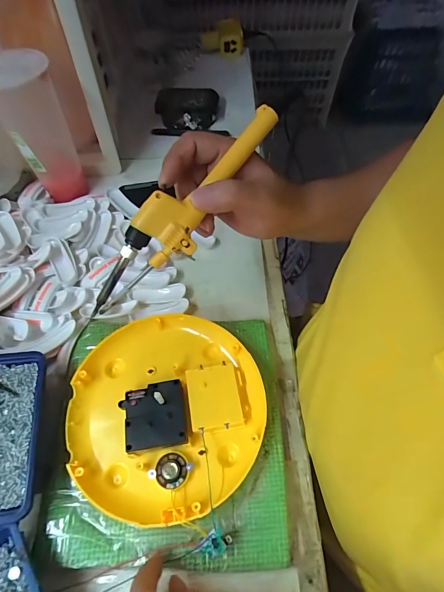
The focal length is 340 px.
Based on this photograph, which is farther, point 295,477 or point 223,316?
point 223,316

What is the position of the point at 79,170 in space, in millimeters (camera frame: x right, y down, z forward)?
(-227, -200, 545)

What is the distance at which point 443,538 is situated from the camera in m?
0.212

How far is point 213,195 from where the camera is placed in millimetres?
258

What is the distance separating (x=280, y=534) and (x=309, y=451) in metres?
0.078

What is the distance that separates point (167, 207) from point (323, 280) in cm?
86.5

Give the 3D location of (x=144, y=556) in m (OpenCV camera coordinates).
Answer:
(-0.065, 0.217, 0.284)

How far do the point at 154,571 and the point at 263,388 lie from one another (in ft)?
0.544

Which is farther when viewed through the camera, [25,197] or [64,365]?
[25,197]

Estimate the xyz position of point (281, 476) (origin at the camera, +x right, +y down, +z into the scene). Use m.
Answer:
(0.054, 0.165, 0.312)

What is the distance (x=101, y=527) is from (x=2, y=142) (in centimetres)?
48.4

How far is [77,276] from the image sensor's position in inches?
17.01

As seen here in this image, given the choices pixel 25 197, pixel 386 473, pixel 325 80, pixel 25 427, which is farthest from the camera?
pixel 325 80

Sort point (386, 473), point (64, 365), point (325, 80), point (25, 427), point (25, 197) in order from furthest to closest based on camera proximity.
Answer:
point (325, 80)
point (25, 197)
point (64, 365)
point (25, 427)
point (386, 473)

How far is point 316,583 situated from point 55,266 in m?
0.436

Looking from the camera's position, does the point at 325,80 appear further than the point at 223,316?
Yes

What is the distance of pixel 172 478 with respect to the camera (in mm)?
295

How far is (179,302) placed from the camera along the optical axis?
0.415 meters

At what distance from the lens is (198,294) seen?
0.434 metres

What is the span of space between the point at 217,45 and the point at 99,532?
0.875 m

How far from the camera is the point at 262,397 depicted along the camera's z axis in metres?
0.329

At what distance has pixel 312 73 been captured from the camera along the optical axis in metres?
1.483

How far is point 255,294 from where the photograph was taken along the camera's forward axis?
43.2 centimetres
